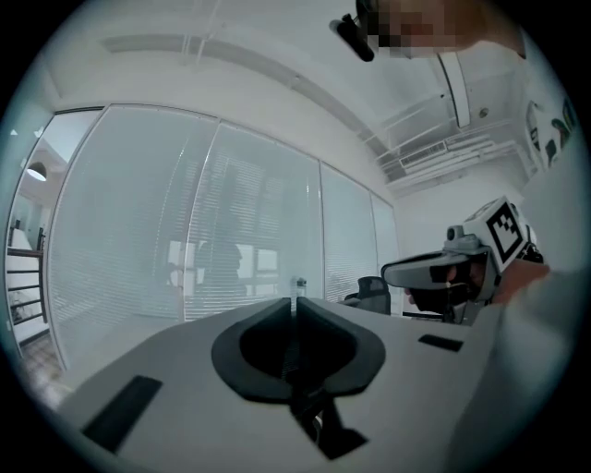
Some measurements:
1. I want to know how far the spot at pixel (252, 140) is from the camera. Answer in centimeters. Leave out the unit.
106.4
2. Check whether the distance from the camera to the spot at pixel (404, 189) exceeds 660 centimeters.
no
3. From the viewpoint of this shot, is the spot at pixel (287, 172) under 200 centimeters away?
yes
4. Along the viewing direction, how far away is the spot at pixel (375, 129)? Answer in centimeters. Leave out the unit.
192.6
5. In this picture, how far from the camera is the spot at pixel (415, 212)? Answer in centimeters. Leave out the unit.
242.1
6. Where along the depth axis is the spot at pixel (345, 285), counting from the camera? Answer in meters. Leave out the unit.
1.343
